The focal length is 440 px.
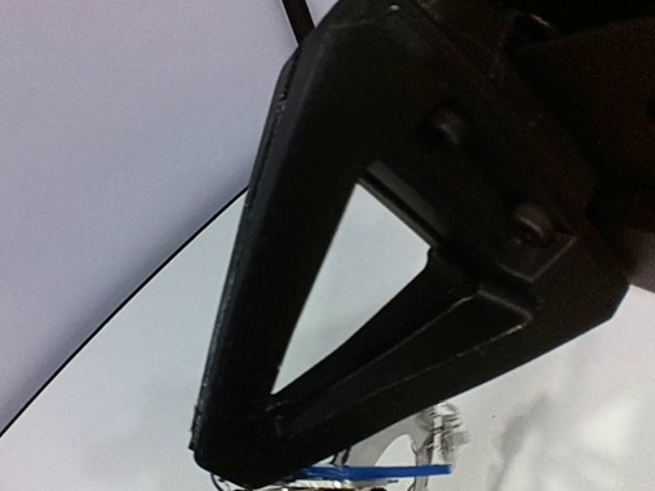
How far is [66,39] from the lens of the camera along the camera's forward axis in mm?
468

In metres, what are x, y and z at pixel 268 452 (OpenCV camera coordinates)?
(-0.011, 0.039, 0.076)

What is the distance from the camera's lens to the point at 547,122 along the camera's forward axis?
58 mm

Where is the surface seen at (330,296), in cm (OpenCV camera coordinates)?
(0.3, 5.7, 49.3)

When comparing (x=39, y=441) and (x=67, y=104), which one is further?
(x=67, y=104)

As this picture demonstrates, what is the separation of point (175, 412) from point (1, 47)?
0.491 metres

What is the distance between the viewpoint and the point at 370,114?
0.054 m

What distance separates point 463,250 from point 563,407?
33.0 centimetres

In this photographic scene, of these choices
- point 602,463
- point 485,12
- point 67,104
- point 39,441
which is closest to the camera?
point 485,12

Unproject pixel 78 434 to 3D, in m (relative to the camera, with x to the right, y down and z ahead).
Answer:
(-0.299, 0.227, 0.441)

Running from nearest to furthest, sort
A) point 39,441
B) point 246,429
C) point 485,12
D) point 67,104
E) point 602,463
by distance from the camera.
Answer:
point 485,12
point 246,429
point 602,463
point 39,441
point 67,104

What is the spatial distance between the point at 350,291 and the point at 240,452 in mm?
418

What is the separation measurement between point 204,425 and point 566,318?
6.6cm

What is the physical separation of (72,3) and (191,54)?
0.676 ft

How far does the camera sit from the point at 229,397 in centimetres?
7.1

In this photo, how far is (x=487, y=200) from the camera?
0.064 meters

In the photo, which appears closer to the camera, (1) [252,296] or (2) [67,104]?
(1) [252,296]

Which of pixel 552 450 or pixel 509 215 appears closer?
pixel 509 215

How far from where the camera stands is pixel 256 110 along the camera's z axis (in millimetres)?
750

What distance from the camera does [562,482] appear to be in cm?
27.4

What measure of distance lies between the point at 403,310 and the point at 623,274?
44 mm

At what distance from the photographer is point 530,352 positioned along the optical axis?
0.071m

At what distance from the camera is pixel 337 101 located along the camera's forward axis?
0.053 m
